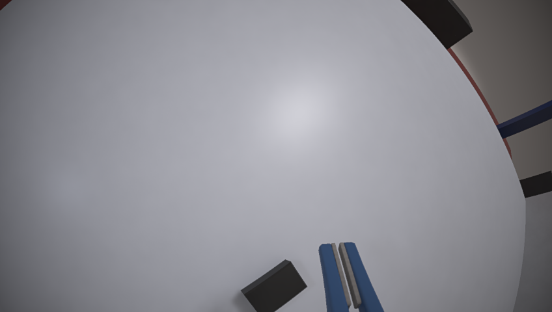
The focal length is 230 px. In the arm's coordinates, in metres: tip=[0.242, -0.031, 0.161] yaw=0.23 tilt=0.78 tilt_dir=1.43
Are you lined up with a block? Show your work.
Block: pixel (275, 288)
Where the gripper would land if it went straight down: (280, 238)
Gap right in the image ≈ -0.010 m
Gap up in the image ≈ -0.040 m
Image right, in the arm's axes = (cos(yaw), sin(yaw)) = (cos(0.23), sin(0.23)) = (0.974, 0.228)
Image up, in the arm's axes = (-sin(yaw), cos(yaw)) = (-0.228, 0.974)
Move = gap right × image right + gap up × image up = -0.010 × (0.974, 0.228) + (-0.040) × (-0.228, 0.974) = (-0.001, -0.041) m
Goal = tip + move = (0.242, -0.031) + (-0.001, -0.041) = (0.241, -0.072) m
Length of the move = √((-0.001)² + (-0.041)²) = 0.041 m
Lined up (within 0.02 m)? 0.041 ≥ 0.02, so no
